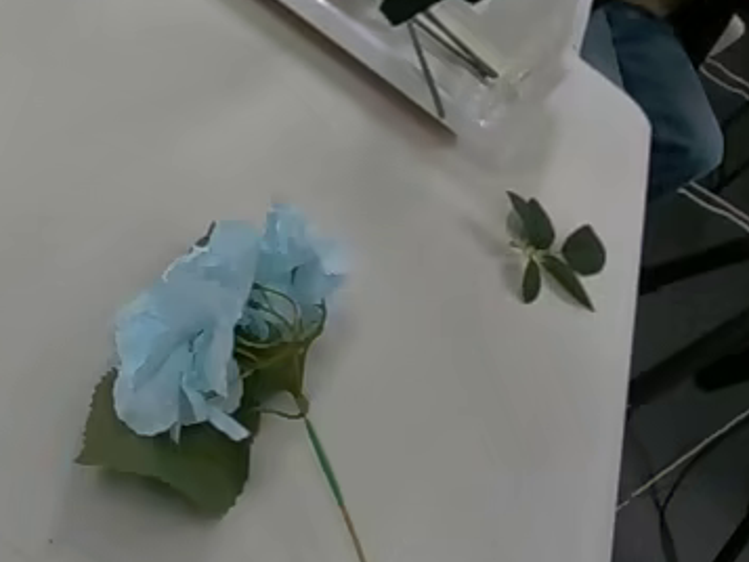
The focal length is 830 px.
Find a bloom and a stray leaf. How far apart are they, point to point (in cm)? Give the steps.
Bloom: pixel (177, 355), depth: about 37.6 cm
Stray leaf: pixel (529, 219), depth: about 69.7 cm
Gap across the image: about 25.7 cm
Depth gap = 69.7 - 37.6 = 32.1 cm
Total distance = sqrt(gap across the image^2 + depth gap^2) = sqrt(25.7^2 + 32.1^2) = 41.1 cm
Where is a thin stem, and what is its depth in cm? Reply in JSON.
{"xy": [326, 466], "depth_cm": 44.3}
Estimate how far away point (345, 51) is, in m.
0.743
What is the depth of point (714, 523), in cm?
180.5
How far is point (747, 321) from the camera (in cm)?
117.1
